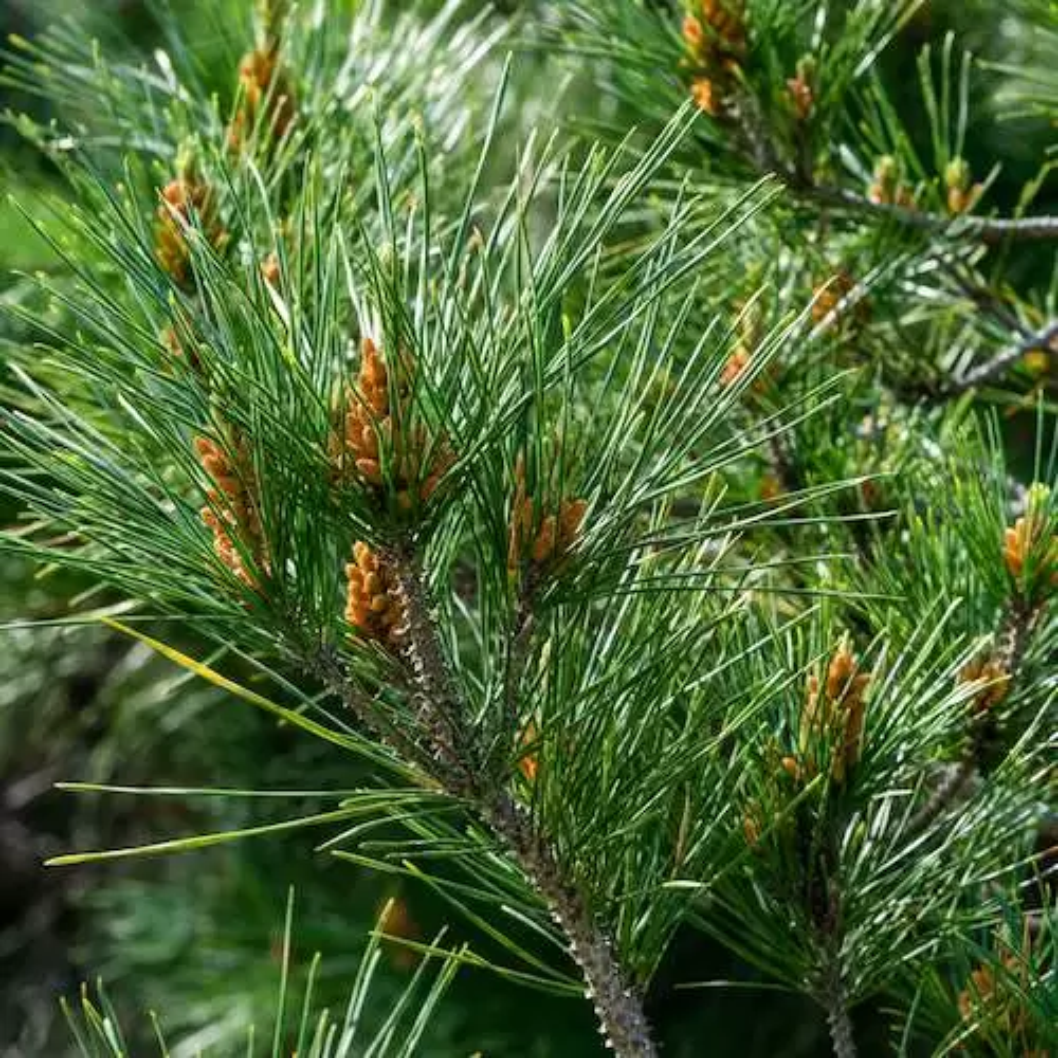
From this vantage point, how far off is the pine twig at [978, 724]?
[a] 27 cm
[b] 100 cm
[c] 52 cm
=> b
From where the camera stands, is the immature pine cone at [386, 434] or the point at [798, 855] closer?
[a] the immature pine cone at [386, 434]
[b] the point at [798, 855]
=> a
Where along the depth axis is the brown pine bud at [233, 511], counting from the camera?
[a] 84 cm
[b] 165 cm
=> a
